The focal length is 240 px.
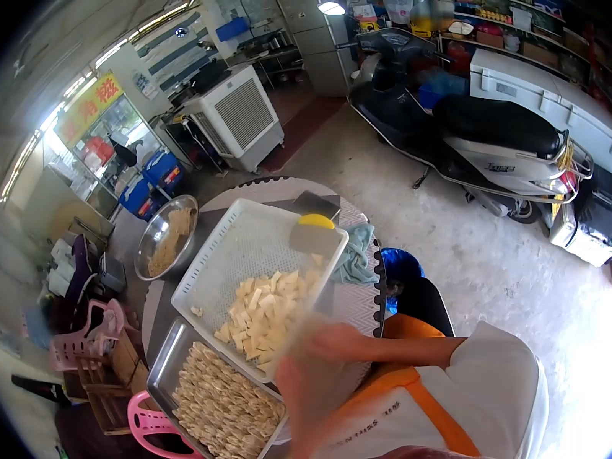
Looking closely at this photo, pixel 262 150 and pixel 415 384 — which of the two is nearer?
pixel 415 384

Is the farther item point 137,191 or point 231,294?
point 137,191

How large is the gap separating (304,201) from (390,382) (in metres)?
0.627

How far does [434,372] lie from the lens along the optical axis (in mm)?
231

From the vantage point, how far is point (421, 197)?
1.479 m

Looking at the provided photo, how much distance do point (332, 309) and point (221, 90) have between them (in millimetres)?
1746

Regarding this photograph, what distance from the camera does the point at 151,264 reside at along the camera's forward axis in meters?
0.819

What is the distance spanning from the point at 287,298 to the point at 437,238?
1105mm

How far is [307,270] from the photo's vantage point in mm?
650

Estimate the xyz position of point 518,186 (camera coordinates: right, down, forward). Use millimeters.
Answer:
(956, -214, 722)

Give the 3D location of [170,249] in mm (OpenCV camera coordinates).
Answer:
(-588, 77, 893)

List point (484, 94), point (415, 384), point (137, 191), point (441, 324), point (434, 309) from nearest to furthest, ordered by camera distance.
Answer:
point (415, 384) → point (441, 324) → point (434, 309) → point (484, 94) → point (137, 191)

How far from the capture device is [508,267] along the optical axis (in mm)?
976

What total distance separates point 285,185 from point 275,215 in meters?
0.148

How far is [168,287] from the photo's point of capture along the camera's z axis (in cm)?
85.8

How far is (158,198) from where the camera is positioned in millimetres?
1883

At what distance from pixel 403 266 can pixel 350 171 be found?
1.069 metres

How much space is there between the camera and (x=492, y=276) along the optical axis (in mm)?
1008

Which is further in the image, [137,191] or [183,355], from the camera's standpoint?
[137,191]

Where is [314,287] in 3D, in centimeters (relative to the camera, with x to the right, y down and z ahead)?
(2.1, 15.2, 61.1)

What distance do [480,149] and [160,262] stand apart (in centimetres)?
154.4

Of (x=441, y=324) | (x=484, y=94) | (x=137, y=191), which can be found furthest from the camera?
(x=137, y=191)

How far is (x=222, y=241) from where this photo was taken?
0.817m
